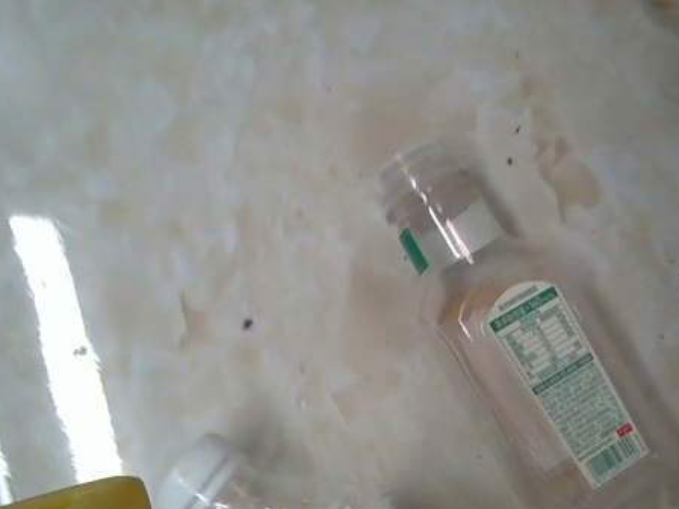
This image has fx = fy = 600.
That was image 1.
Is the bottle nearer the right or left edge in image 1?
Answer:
Right.
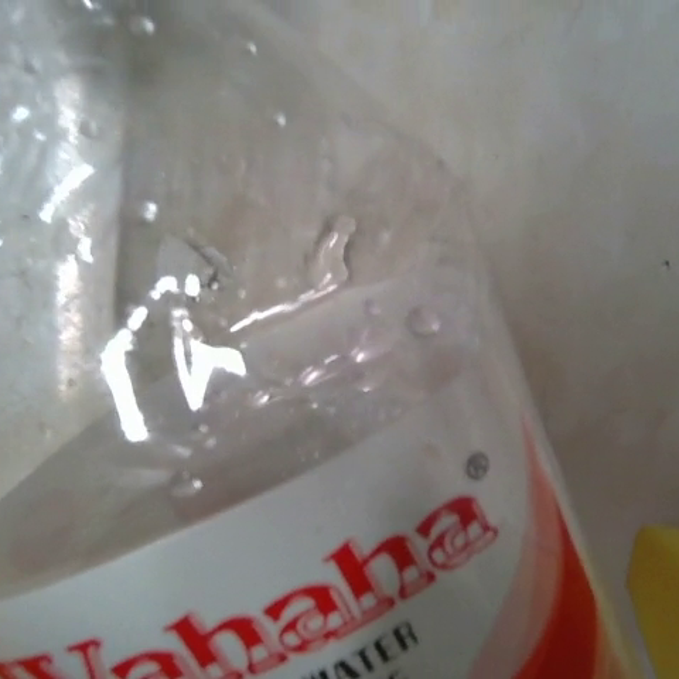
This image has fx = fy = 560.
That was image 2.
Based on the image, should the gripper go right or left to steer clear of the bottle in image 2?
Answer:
Right.
